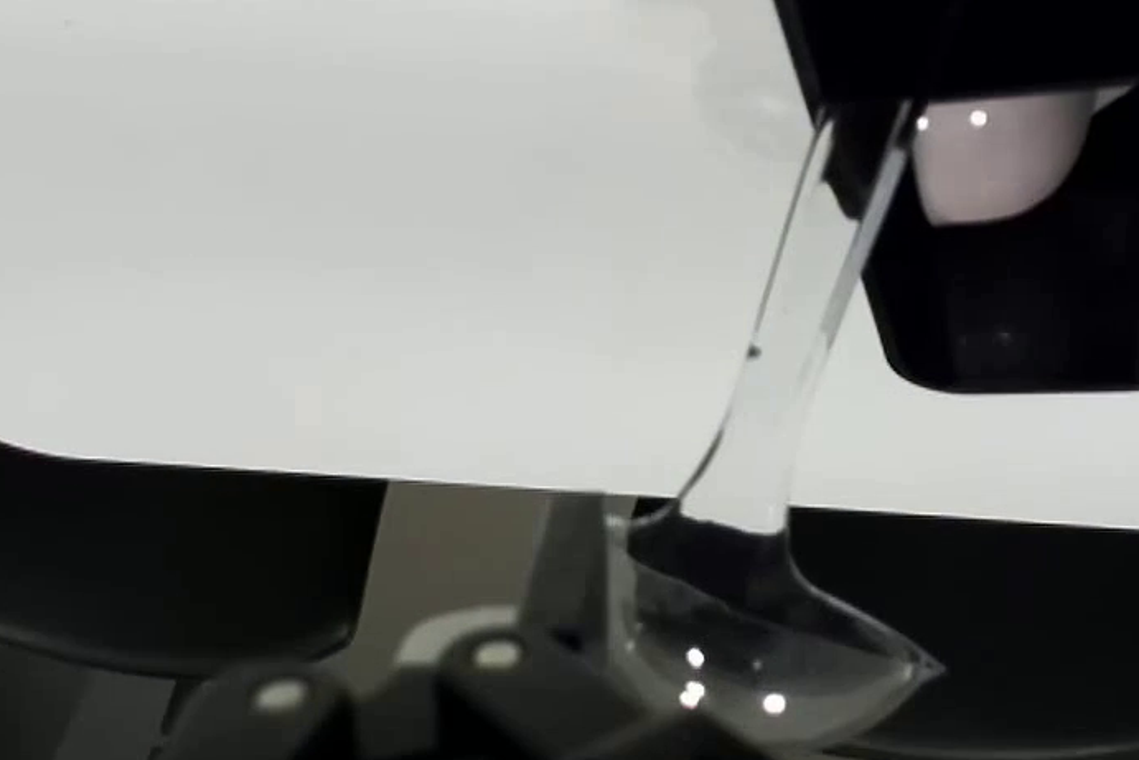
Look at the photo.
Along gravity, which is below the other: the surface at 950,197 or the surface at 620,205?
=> It's the surface at 620,205.
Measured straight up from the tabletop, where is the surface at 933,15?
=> It's 3.9 inches up.
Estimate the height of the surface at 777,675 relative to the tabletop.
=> Its height is 7.3 inches.
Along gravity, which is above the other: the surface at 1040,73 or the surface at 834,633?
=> It's the surface at 834,633.
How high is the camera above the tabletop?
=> The camera is at 8.9 inches.
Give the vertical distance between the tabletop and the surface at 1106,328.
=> Its height is 3.8 inches.
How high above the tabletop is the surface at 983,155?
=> It's 3.5 inches up.
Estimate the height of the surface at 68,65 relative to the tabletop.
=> Its height is 0.0 inches.
